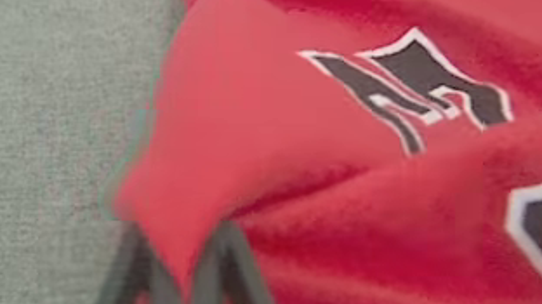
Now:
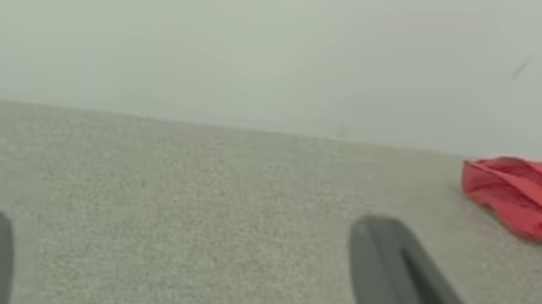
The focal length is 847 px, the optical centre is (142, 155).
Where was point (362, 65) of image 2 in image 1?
out of view
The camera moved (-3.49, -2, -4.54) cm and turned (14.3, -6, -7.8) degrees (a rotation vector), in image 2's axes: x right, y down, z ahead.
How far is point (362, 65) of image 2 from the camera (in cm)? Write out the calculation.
Same point in image 1: out of view, so can't triangulate
Depth by eye ≈ 61.5 cm
